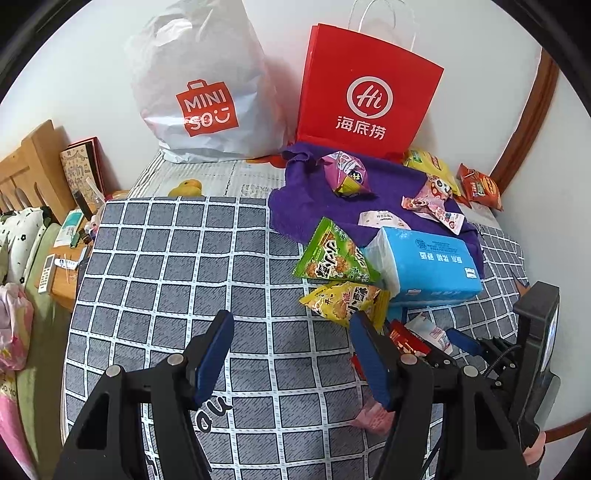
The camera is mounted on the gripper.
**depth of point (160, 243)
Answer in centimetres. Digits only.**
25.6

**Which is the more distant of point (285, 405) and point (232, 132)?**
point (232, 132)

**Estimate depth: point (463, 128). Answer in centimetres. Digits only.**
41.8

**Camera-to-point (317, 389) range? Answer in centimetres. Digits only.**
18.8

**How far away does point (227, 261) sit from the point where this was shot? Answer in centimetres. Digits only.**
25.7

**What's the range from the camera to point (199, 230)? Answer in centimetres. Digits only.**
27.6

**How far is point (463, 128) from point (285, 405)? Answer in centimetres. Digits only.**
73.2

